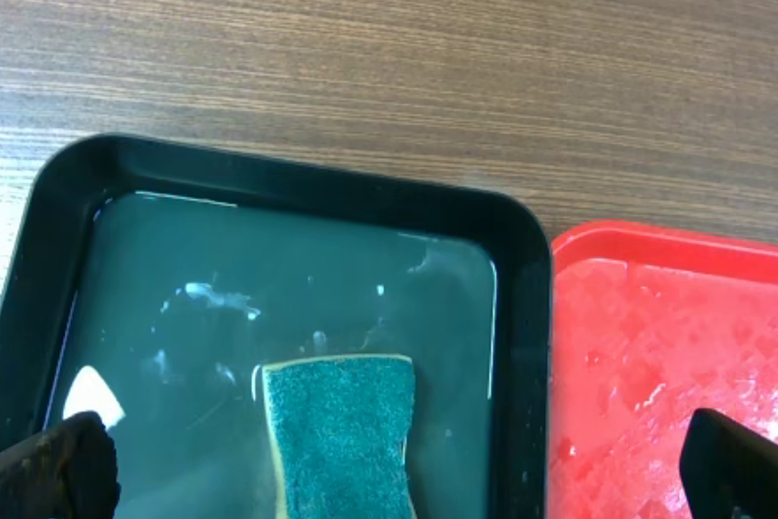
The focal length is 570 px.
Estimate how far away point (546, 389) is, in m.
0.205
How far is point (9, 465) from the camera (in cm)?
7.3
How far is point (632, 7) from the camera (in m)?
0.311
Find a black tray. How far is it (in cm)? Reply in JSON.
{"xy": [113, 166], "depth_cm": 21.4}
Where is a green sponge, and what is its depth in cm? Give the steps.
Pixel: (340, 396)
Edges: (273, 462), (403, 454)
Span in pixels = √((403 - 273)² + (462 - 454)²) = 130 px
Actual span ≈ 4.5 cm
Depth = focal length · actual span / span in pixels = 570 · 4.5 / 130 = 19.7 cm
